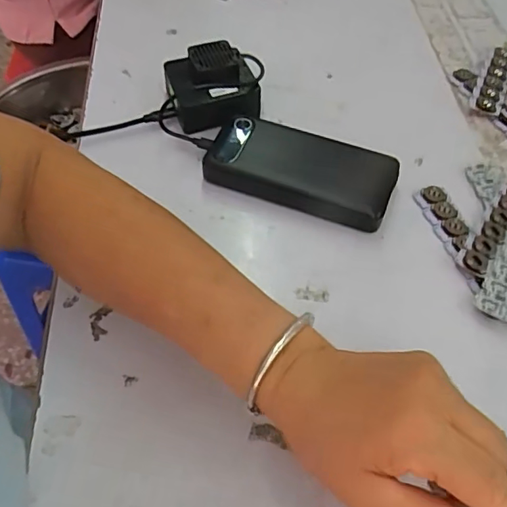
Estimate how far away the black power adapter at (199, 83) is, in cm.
48.7
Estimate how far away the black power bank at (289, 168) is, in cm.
44.3
